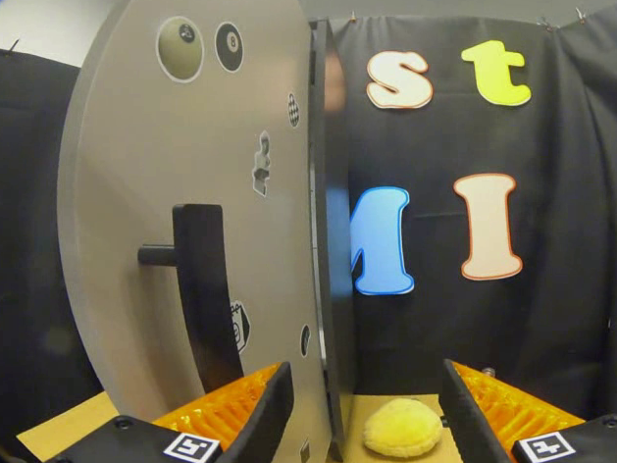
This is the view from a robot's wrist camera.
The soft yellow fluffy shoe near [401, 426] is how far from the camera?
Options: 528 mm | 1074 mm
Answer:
528 mm
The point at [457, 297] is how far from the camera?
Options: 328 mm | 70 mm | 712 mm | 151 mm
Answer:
712 mm
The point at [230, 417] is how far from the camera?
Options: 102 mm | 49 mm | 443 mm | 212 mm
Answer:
102 mm
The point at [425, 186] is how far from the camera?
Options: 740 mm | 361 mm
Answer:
740 mm
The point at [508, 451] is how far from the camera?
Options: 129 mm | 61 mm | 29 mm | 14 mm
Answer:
61 mm
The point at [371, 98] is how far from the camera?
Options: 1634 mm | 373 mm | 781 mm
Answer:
781 mm
